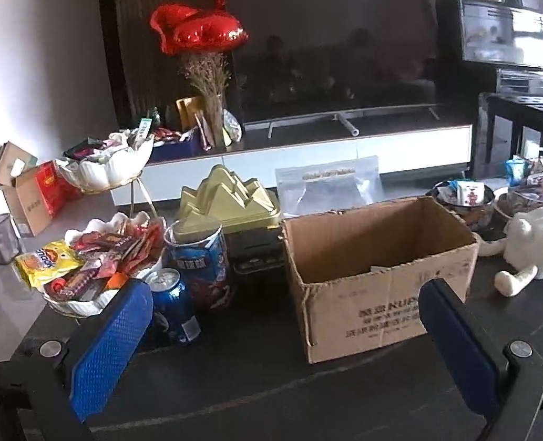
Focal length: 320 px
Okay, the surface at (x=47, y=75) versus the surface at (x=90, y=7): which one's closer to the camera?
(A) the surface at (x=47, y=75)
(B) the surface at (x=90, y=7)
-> (A) the surface at (x=47, y=75)
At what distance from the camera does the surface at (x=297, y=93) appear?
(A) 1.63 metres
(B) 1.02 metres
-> (A) 1.63 metres
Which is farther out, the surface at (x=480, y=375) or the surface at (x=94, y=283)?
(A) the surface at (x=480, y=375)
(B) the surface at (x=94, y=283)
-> (B) the surface at (x=94, y=283)
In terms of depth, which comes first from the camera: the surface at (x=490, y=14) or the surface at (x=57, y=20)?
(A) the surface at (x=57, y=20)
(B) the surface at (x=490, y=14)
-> (B) the surface at (x=490, y=14)
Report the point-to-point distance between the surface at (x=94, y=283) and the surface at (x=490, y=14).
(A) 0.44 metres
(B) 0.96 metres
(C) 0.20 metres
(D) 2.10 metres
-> (D) 2.10 metres
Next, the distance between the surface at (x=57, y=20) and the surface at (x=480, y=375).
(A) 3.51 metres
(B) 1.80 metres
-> (A) 3.51 metres
